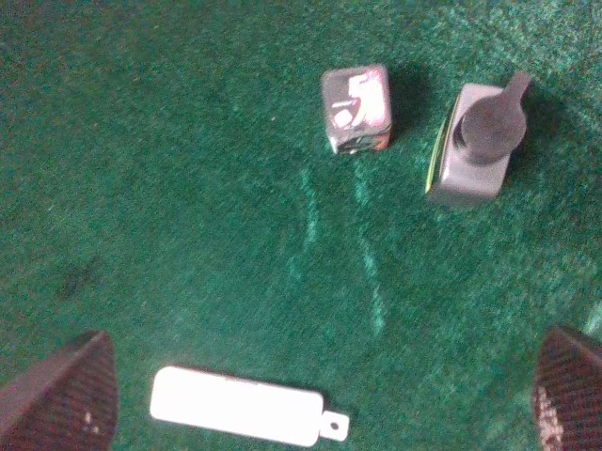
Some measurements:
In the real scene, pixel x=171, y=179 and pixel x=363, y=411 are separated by 23 cm, point to point.
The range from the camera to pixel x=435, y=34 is 43 cm.
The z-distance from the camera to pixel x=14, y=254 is 46 cm.
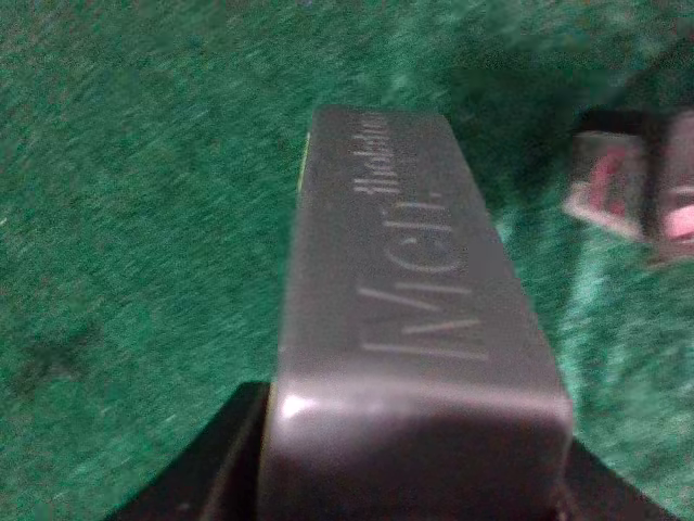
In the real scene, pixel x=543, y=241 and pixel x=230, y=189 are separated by 13 cm, point to point.
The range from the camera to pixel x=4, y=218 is 27 cm.
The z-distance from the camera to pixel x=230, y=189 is 27 cm.
